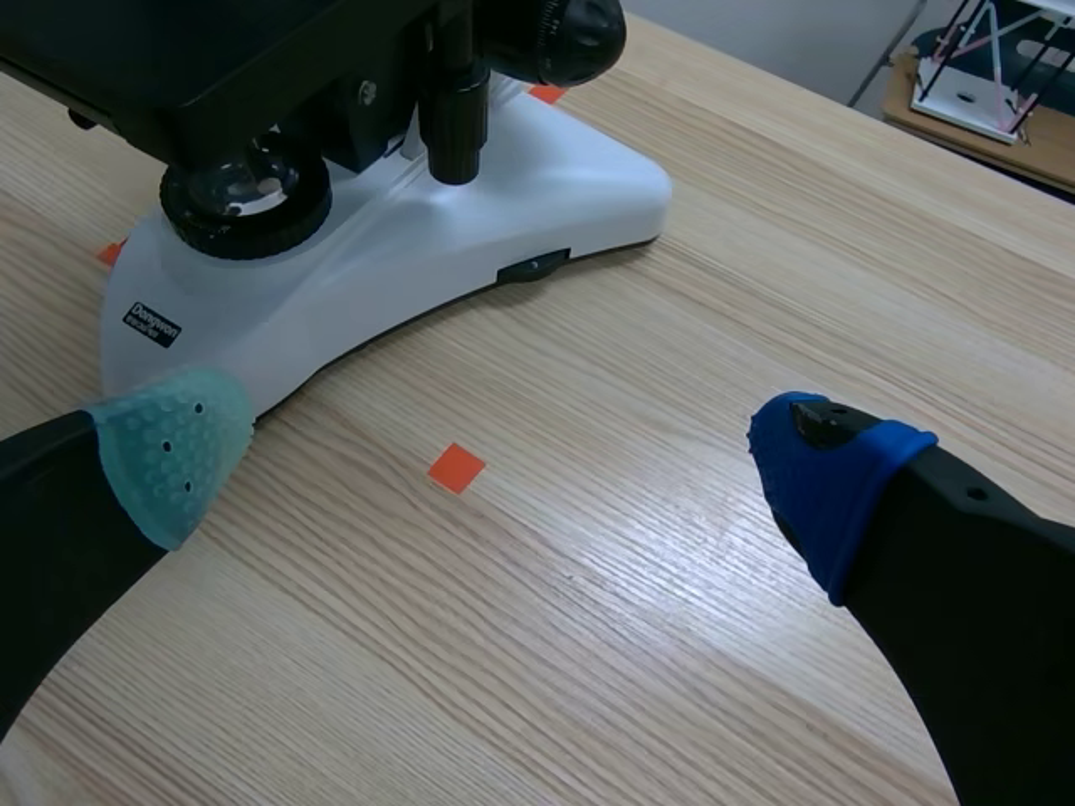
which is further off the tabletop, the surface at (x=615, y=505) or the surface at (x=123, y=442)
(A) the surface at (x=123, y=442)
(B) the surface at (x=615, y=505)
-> A
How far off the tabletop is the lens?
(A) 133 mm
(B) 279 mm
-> B
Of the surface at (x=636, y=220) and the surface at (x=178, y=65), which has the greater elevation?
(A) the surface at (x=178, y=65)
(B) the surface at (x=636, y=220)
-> A
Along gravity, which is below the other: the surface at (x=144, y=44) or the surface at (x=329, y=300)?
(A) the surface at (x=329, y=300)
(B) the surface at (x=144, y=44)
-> A
